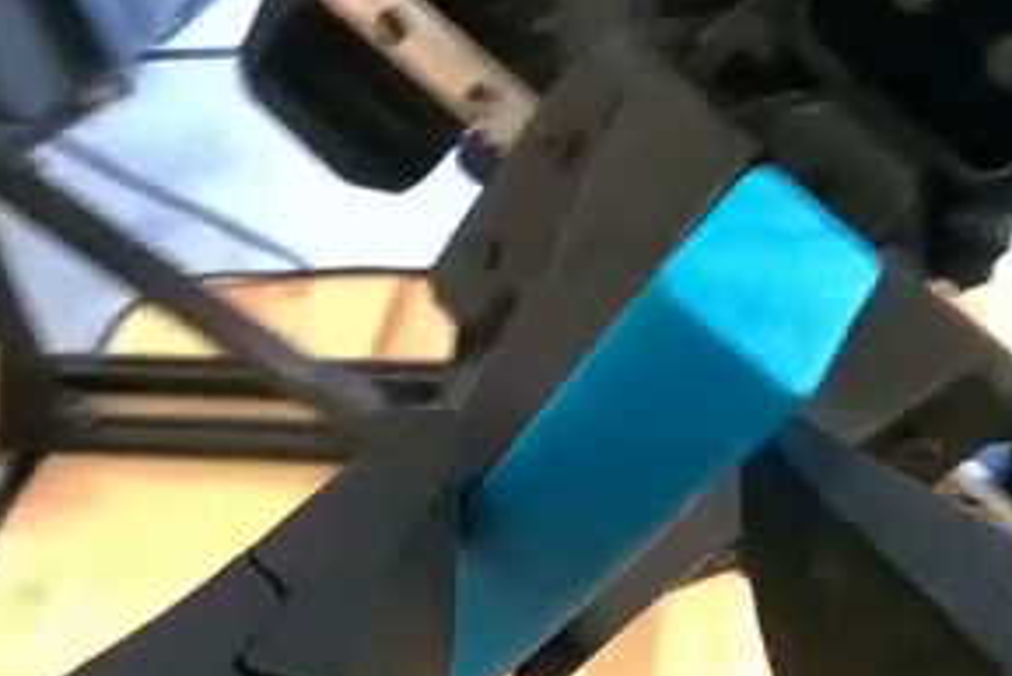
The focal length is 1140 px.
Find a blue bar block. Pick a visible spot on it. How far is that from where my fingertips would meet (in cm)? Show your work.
Where the fingertips would meet: pixel (617, 452), depth ≈ 10.9 cm
Blue bar block: pixel (705, 366), depth ≈ 9.0 cm
Forward = object depth − fingertip depth = 9.0 − 10.9 = -1.9 cm
Right of the fingertips ≈ 0.5 cm
Down from the fingertips ≈ -1.0 cm
Distance = √(forward² + right² + down²) = √((-1.9)² + 0.5² + (-1.0)²) = 2.2 cm
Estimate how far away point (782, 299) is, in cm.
9.3
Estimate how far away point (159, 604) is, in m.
0.609
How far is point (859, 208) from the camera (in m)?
0.176
